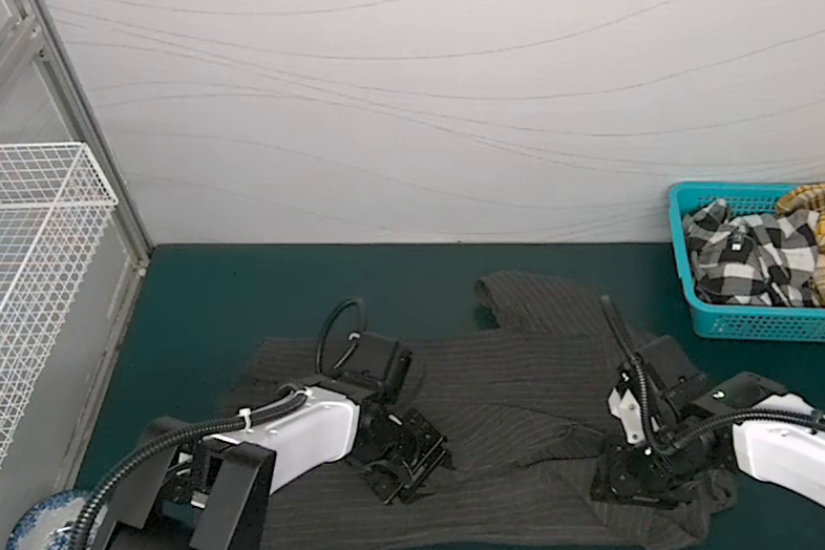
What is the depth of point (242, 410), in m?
0.561
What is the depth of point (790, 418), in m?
0.597
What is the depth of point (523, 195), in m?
1.198
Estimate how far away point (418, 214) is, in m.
1.229
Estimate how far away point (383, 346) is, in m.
0.815
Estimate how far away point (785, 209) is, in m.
1.171
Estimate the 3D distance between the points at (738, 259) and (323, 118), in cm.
62.5
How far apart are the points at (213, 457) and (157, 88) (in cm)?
70.0
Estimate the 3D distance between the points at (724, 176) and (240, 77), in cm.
73.0
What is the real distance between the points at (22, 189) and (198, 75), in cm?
31.2
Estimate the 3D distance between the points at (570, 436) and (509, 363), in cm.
15.9
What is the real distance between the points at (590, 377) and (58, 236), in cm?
66.8
